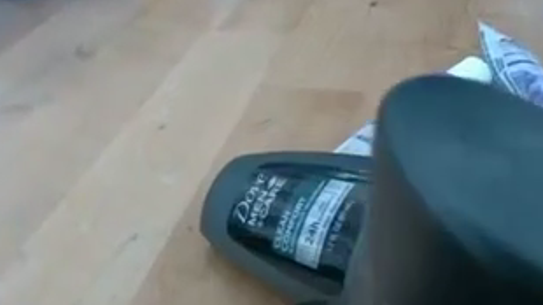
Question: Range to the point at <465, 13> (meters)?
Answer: 0.304

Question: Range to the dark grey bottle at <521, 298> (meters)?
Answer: 0.048

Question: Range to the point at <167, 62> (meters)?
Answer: 0.294

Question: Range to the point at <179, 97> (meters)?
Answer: 0.267

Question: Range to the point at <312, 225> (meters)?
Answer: 0.144

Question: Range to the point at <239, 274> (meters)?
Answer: 0.177

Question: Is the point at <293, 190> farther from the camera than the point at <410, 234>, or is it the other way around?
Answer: point at <293, 190>

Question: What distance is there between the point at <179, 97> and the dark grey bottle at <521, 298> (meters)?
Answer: 0.230

